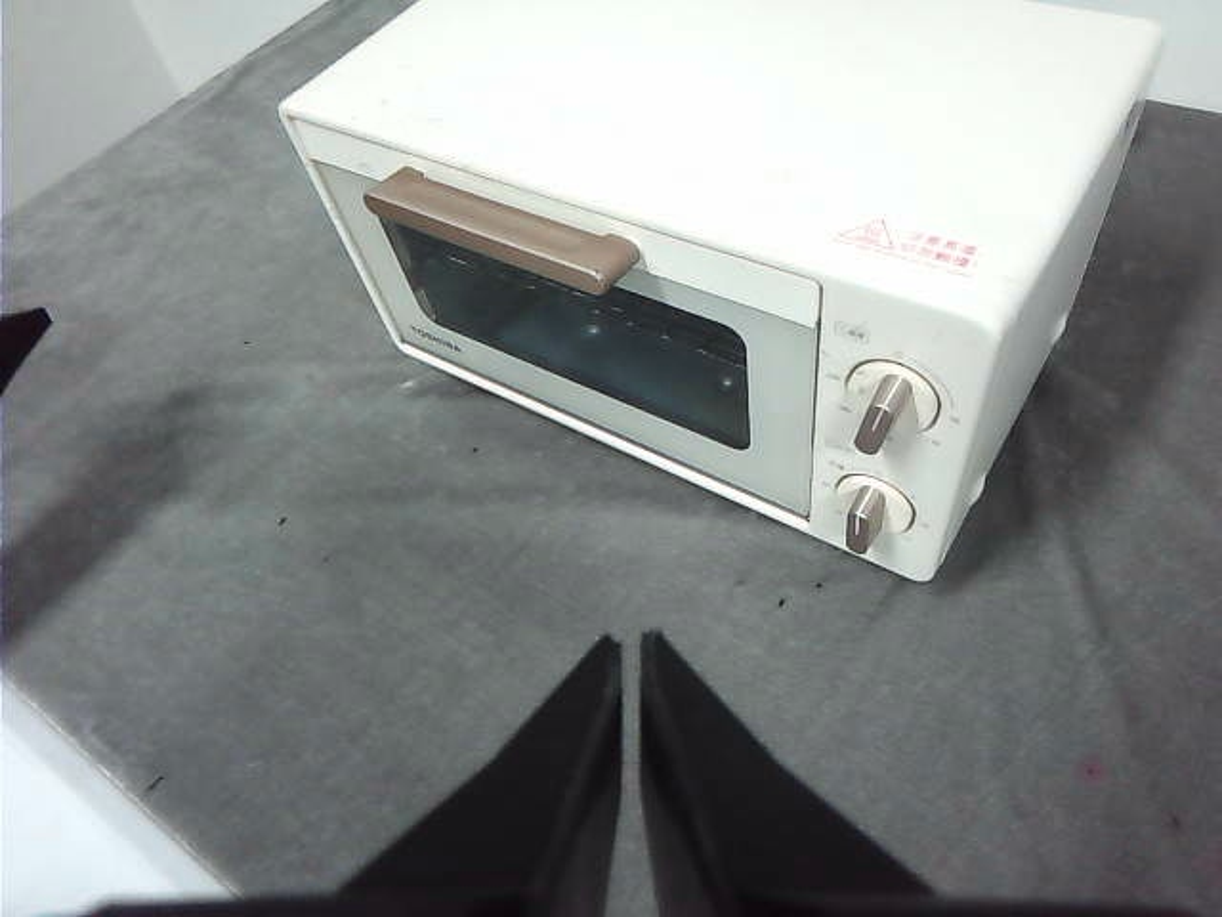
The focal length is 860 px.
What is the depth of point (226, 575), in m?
0.51
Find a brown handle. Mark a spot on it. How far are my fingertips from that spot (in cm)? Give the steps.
Where the fingertips would meet: at (633, 662), depth ≈ 12.3 cm
Brown handle: at (569, 256), depth ≈ 35.5 cm
Forward = object depth - fingertip depth = 35.5 - 12.3 = 23.2 cm
Right of the fingertips ≈ -2.4 cm
Down from the fingertips ≈ -11.2 cm
Straight-line distance = √(forward² + right² + down²) = √(23.2² + (-2.4)² + (-11.2)²) = 25.9 cm
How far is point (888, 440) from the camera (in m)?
0.35
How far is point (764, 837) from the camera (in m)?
0.07
